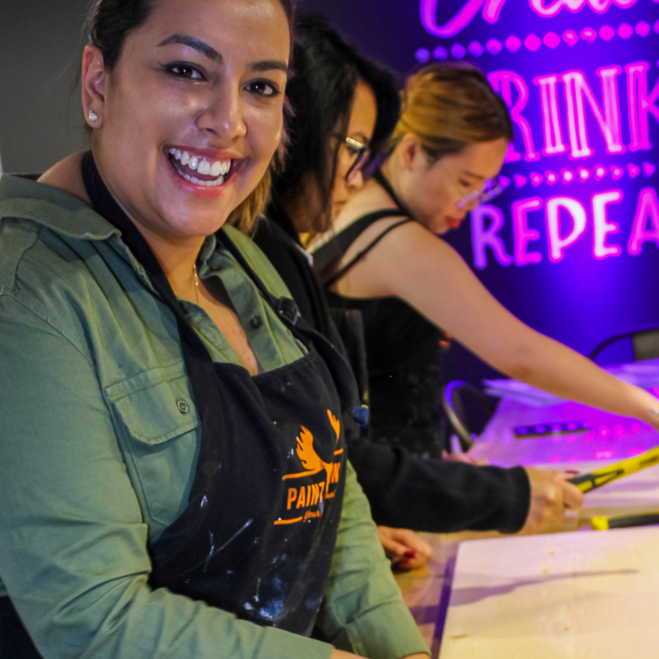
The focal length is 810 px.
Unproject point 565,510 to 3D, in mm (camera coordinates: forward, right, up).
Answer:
(1318, 385, -295)

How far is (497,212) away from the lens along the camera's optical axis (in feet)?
5.43

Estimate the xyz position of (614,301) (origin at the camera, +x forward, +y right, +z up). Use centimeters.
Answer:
(163, 57, 6)

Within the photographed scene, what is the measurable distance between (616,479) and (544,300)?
44 cm

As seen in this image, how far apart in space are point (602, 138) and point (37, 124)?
41.0 inches

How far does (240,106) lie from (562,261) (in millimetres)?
1038

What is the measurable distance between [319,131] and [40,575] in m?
0.84

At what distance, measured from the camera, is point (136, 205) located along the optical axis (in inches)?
30.5

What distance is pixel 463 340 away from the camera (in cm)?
157

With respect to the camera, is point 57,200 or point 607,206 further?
point 607,206

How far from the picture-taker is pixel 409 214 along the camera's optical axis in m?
1.57

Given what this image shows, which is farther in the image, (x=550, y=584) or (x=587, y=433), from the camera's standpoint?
(x=587, y=433)

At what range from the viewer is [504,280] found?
168cm

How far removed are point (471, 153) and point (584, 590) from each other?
84 cm

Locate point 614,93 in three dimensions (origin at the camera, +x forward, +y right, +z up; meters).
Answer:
(1.55, 0.54, 0.45)

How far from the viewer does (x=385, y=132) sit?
4.55 ft

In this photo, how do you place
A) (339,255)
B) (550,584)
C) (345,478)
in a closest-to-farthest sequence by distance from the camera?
(345,478), (550,584), (339,255)

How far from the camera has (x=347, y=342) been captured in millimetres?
1447

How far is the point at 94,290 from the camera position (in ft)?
2.28

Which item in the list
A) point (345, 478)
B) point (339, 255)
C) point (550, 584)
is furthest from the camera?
point (339, 255)

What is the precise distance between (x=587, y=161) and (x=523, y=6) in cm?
32

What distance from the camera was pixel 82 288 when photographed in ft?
2.22

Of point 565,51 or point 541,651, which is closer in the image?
point 541,651
